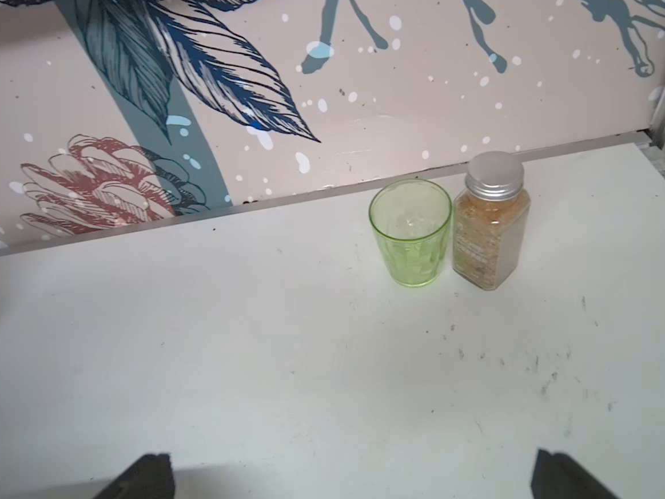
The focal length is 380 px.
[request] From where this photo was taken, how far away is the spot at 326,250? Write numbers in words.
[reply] Forty-four centimetres.
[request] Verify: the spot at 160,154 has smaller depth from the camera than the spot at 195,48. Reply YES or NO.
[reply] NO.
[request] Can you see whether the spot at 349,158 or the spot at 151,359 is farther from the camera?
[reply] The spot at 349,158.
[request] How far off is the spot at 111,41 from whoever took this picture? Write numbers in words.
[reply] Forty-three centimetres.
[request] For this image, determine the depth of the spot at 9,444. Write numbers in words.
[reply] Thirty-seven centimetres.
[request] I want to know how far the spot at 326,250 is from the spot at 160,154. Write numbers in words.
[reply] Twenty-six centimetres.
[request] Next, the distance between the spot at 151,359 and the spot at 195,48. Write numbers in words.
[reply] Thirty-two centimetres.
